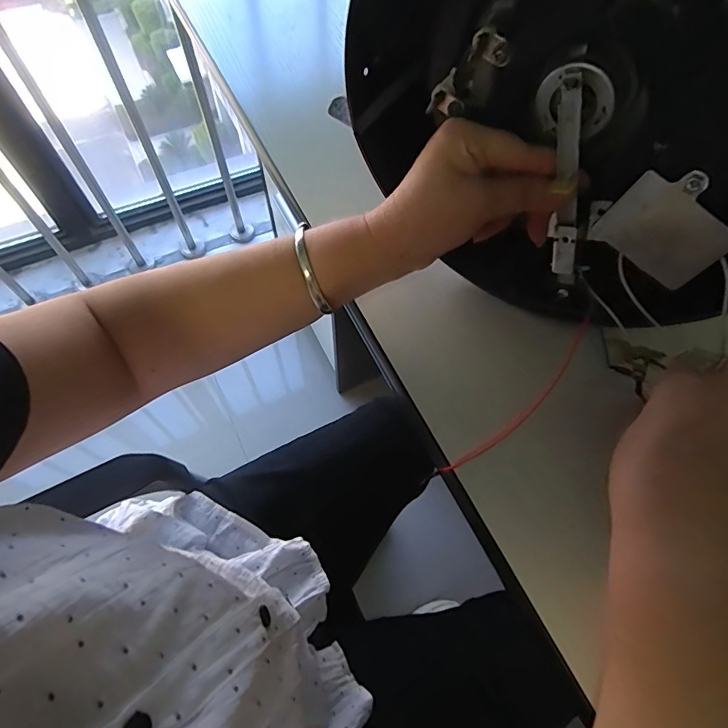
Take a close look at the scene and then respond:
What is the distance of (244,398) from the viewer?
6.690 ft

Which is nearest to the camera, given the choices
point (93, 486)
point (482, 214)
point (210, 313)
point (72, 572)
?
point (72, 572)

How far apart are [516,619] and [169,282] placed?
0.472 m

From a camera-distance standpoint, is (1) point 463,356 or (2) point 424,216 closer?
(2) point 424,216

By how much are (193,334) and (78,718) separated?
0.196m

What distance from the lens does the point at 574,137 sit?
0.792ft

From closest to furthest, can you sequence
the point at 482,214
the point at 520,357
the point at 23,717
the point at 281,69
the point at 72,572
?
the point at 23,717 < the point at 72,572 < the point at 482,214 < the point at 520,357 < the point at 281,69

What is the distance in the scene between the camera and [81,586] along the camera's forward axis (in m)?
0.196

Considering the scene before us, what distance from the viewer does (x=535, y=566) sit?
0.265 metres

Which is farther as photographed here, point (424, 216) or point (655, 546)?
point (424, 216)

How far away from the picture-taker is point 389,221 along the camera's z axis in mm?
267

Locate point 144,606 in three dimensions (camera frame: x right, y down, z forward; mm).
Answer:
(-99, 109, 208)

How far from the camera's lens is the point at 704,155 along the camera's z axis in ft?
0.742

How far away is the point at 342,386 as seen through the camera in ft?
3.663

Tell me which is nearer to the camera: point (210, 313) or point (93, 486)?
point (210, 313)

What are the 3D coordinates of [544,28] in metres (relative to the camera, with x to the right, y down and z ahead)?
(0.091, -0.170, 0.234)

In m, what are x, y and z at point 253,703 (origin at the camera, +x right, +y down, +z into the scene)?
(-0.052, 0.159, 0.217)

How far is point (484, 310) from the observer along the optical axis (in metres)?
0.346

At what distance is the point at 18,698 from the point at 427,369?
0.269m

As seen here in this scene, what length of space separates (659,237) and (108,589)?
32.9 centimetres

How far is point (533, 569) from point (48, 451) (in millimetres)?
304

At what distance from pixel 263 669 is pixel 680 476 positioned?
0.725ft

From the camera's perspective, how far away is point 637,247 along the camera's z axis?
266 millimetres
